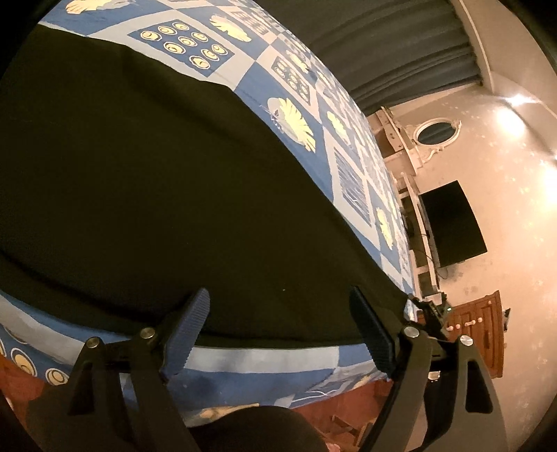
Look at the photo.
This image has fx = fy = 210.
Query: what's the gap in depth from point column 265, row 243 to the blue patterned bedsheet at column 296, row 101
Tell me briefly.
Result: 21.3 cm more distance.
Query: Find the dark pants. Give the pixel, then the depth in centimeters.
Result: column 146, row 181, 11.7 cm
Query: Point column 401, row 88 and the dark screen at column 450, row 222: distance? Tell me briefly.
Result: Just about 214.2 cm.
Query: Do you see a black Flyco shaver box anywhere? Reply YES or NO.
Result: NO
